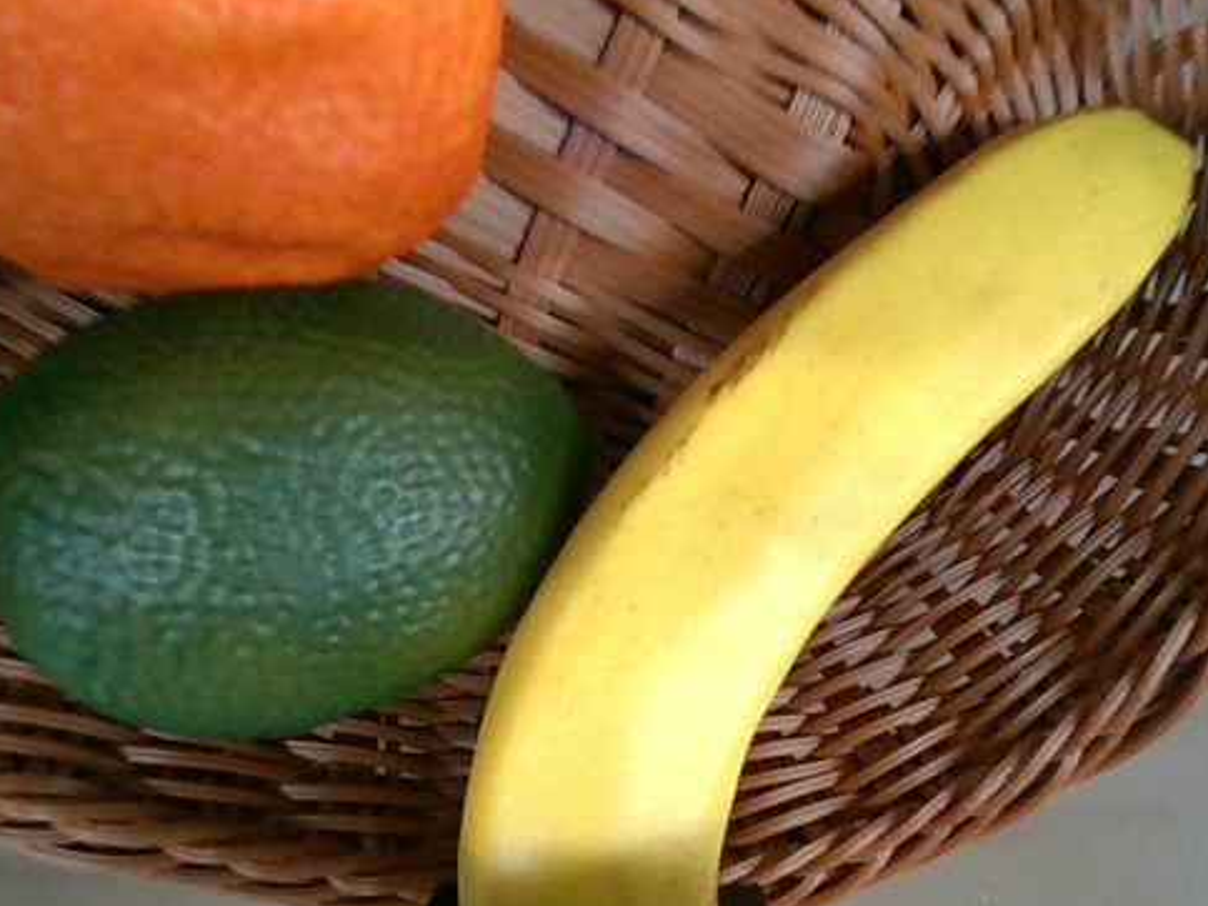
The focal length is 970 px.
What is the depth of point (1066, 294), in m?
0.13
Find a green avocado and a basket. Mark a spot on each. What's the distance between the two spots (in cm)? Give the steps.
Green avocado: at (261, 511), depth ≈ 11.9 cm
Basket: at (1109, 604), depth ≈ 16.7 cm
Difference in the image plane ≈ 12.7 cm
Depth difference = 16.7 - 11.9 = 4.8 cm
Distance = √(difference in the image plane² + depth difference²) = √(12.7² + 4.8²) = 13.6 cm
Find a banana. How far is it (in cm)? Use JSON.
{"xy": [759, 579], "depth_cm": 12.7}
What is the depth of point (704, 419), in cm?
12.9
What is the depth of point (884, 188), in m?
0.17
